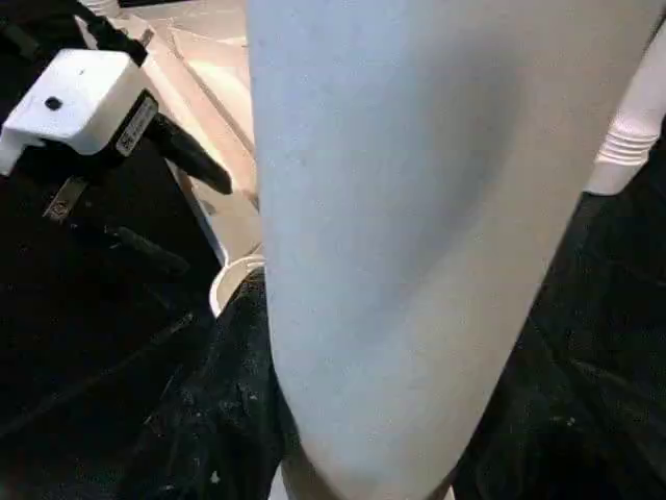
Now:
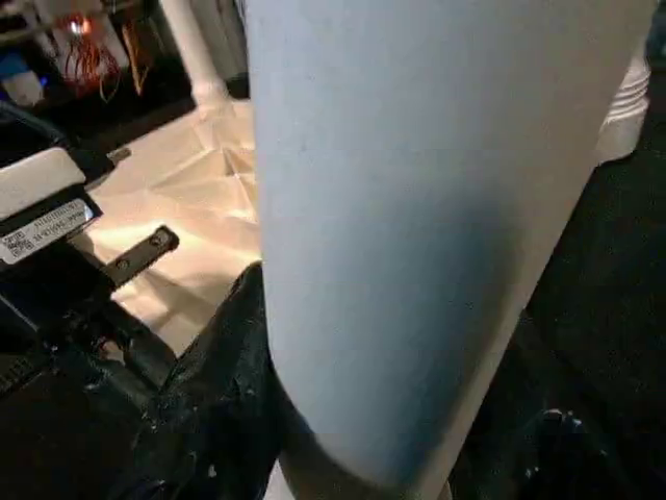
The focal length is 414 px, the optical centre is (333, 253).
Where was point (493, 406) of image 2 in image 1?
on the gripper
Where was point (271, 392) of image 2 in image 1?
on the gripper
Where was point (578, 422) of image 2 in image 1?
on the gripper
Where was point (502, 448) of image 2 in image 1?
on the gripper
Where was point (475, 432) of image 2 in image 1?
on the gripper
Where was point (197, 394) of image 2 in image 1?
on the gripper
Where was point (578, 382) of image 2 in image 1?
on the gripper
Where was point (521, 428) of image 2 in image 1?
on the gripper
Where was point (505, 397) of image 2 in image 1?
on the gripper
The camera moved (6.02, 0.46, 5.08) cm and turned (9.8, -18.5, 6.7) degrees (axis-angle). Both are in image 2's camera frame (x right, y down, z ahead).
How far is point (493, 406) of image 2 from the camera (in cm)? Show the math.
In image 1: it moves with the camera, so can't triangulate
Estimated depth ≈ 7.1 cm
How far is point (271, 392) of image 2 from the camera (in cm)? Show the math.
In image 1: it moves with the camera, so can't triangulate
Estimated depth ≈ 7.4 cm
